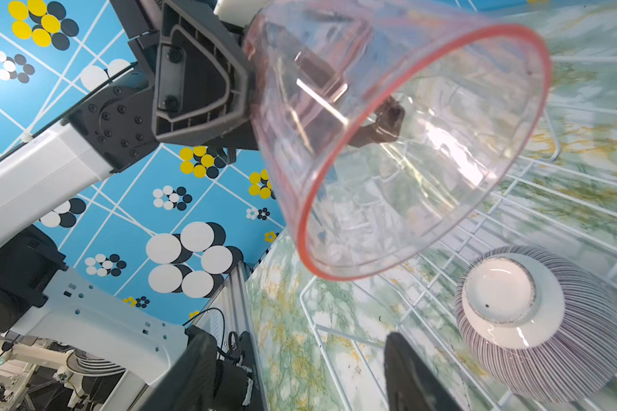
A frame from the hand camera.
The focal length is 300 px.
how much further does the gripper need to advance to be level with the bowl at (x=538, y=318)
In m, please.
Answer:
Roughly 0.087 metres.
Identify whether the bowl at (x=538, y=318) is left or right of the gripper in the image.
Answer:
Right.
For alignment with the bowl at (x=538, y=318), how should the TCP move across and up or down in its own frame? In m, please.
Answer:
Right by 0.175 metres, down by 0.096 metres.
